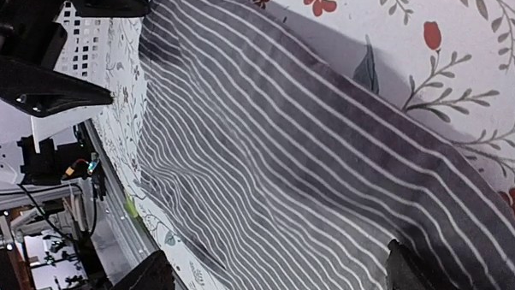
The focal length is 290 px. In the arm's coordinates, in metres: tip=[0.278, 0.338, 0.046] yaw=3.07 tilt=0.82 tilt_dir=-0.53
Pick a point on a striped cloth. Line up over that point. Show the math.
Striped cloth: at (286, 174)
Going straight down, the gripper lands at: (332, 231)
Gap right in the image ≈ -0.023 m
Gap up in the image ≈ 0.022 m
Image right, in the arm's axes = (cos(yaw), sin(yaw)) = (cos(3.07), sin(3.07)) = (-0.997, 0.072)
Image up, in the arm's axes = (-sin(yaw), cos(yaw)) = (-0.072, -0.997)
Move = gap right × image right + gap up × image up = -0.023 × (-0.997, 0.072) + 0.022 × (-0.072, -0.997) = (0.021, -0.024) m
Goal = tip + move = (0.278, 0.338) + (0.021, -0.024) = (0.299, 0.314) m
Distance to move = √(0.021² + (-0.024)²) = 0.032 m
Lined up to begin with (within 0.02 m)? 0.032 ≥ 0.02, so no
